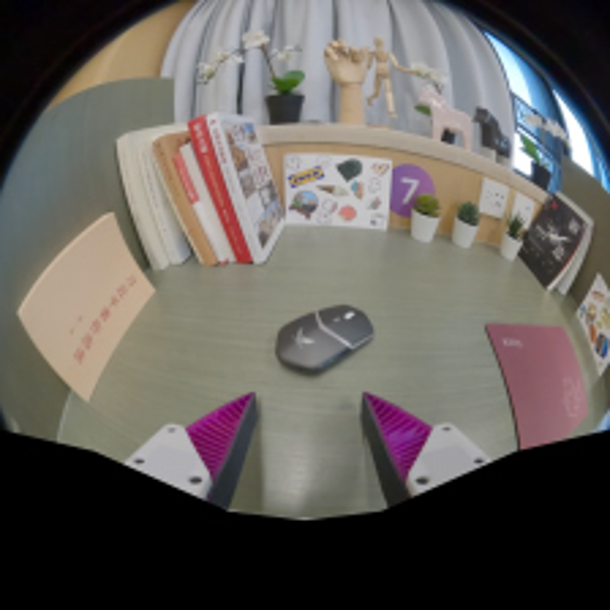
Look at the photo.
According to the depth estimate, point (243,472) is 0.152 meters from the camera.
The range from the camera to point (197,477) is 0.062 meters.
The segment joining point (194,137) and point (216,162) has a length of 0.053 meters.
